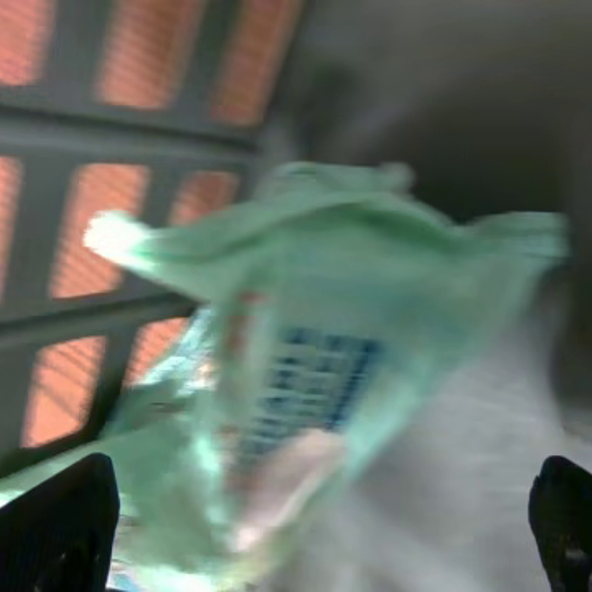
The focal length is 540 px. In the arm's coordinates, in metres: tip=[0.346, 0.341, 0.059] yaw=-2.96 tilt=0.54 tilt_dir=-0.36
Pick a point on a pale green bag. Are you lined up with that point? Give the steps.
Pale green bag: at (354, 290)
Where the gripper would land: (314, 485)
Error right in the image ≈ 0.010 m
Error up in the image ≈ 0.038 m
Image right, in the arm's axes = (cos(yaw), sin(yaw)) = (cos(-2.96), sin(-2.96)) = (-0.984, -0.181)
Image up, in the arm's axes = (-sin(yaw), cos(yaw)) = (0.181, -0.984)
Move = error right · image right + error up · image up = 0.010 · (-0.984, -0.181) + 0.038 · (0.181, -0.984) = (-0.003, -0.039) m
New position = tip + move = (0.346, 0.341) + (-0.003, -0.039) = (0.343, 0.302) m
Distance to move = √((-0.003)² + (-0.039)²) = 0.039 m
Lined up (within 0.02 m)? 0.039 ≥ 0.02, so no
